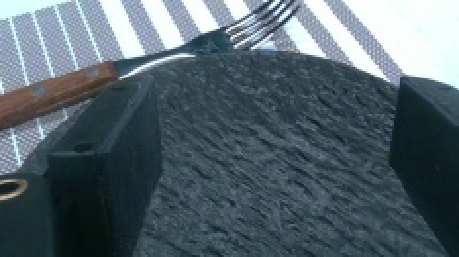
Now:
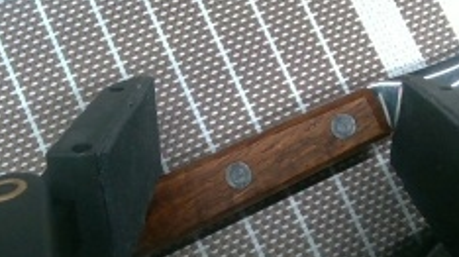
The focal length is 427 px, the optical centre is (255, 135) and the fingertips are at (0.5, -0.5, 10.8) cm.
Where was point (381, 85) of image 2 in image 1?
[120, 60]
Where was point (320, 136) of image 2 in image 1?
[80, 76]
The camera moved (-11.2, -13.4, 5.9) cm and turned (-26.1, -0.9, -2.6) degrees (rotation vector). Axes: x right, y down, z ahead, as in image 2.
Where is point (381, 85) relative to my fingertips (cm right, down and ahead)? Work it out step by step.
Match in image 1: (120, 60)
Lens distortion: small
With the camera's turn undone = (120, 60) rotated by (26.1, 0.9, 2.6) degrees = (108, -183)
Disparity in x = 108 − 381 = -273 px
Pixels from centre = 108 − 255 = -147 px
Depth = (focal length × move right − pixels from centre × move ahead) / disparity = (427 × (-11.2) − (-147) × 5.9) / (-273) = (-4782.4 − (-867.3)) / (-273) = -3915.1 / (-273) = 14.3 cm
Right of the camera = (x − centre x) × depth / focal length = (381 − 255) × 14.3 / 427 = 4.2 cm
Down from the camera = (y − centre y) × depth / focal length = (85 − 135) × 14.3 / 427 = -1.7 cm
Offset = (right, down, depth) − fingertips = (4.2, -1.7, 14.3) − (0.5, -0.5, 10.8) = (3.7, -1.2, 3.5) cm
Between the fingers? no
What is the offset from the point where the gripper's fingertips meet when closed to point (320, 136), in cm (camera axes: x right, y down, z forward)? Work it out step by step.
Match in image 1: (80, 76)
Lens distortion: small
With the camera's turn undone = (80, 76) rotated by (26.1, 0.9, 2.6) degrees = (62, -162)
Disparity in y = -162 − 136 = -298 px
Pixels from centre = -162 − 135 = -297 px
Depth = (focal length × move down − pixels from centre × move ahead) / disparity = (427 × (-13.4) − (-297) × 5.9) / (-298) = (-5721.8 − (-1752.3)) / (-298) = -3969.5 / (-298) = 13.3 cm
Right of the camera = (x − centre x) × depth / focal length = (320 − 255) × 13.3 / 427 = 2.0 cm
Down from the camera = (y − centre y) × depth / focal length = (136 − 135) × 13.3 / 427 = 0.0 cm
Offset = (right, down, depth) − fingertips = (2.0, 0.0, 13.3) − (0.5, -0.5, 10.8) = (1.5, 0.5, 2.5) cm
Between the fingers? no
